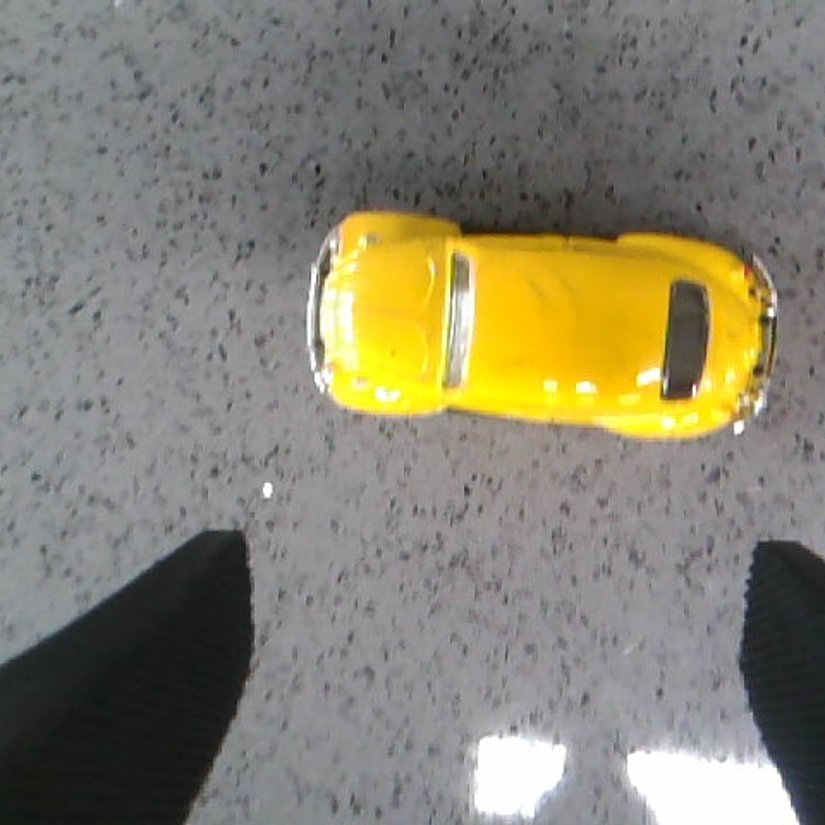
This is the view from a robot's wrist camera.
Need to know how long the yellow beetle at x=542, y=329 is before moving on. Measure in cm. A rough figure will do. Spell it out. Eleven centimetres.
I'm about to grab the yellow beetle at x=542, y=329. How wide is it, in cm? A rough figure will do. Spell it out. Four centimetres.
